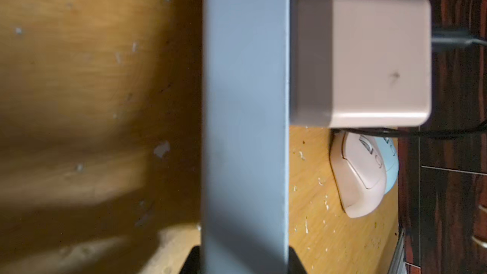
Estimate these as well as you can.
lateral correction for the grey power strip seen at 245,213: Right 0.2 cm
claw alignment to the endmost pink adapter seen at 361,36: Right 4.1 cm, up 7.1 cm
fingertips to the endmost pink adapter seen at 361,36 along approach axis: 2.3 cm
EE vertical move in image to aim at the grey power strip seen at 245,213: Up
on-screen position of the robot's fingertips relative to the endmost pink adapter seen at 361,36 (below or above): Below
